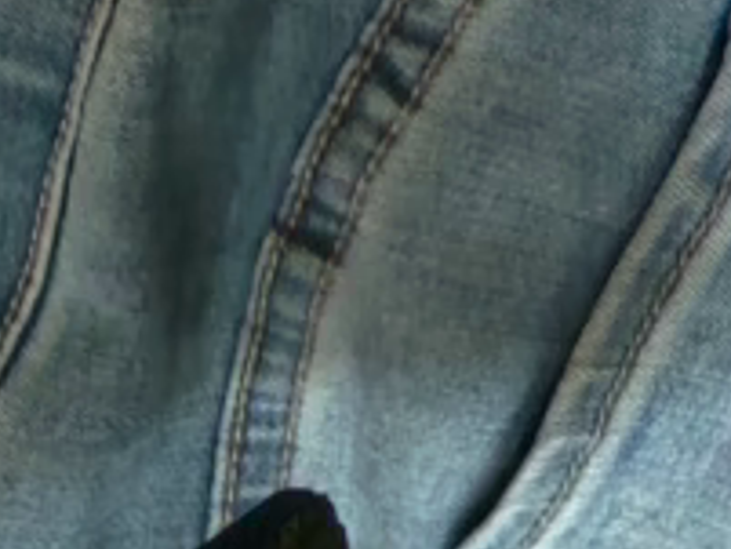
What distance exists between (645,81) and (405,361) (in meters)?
0.048

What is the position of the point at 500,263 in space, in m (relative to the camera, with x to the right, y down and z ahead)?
(0.016, -0.001, 0.146)

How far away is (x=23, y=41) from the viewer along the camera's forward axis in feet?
0.459

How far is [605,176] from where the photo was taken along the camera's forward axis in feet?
0.451

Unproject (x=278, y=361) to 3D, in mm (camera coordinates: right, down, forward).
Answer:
(-10, 11, 160)

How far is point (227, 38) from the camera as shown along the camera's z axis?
0.139 metres

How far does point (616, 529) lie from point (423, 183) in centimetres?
5.5

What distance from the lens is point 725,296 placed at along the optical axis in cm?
14.0

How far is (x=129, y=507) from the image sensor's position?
165 mm

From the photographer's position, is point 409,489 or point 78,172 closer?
point 78,172

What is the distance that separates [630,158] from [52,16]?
65mm

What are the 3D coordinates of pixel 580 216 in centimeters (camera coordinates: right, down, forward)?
(2.5, -0.7, 14.1)

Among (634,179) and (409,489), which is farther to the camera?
(409,489)

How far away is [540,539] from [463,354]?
30mm

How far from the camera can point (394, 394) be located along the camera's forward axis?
0.521ft

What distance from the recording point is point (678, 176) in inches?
5.31

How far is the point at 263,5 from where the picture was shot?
0.137 m

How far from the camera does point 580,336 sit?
14.7cm

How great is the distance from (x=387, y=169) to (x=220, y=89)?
0.068ft
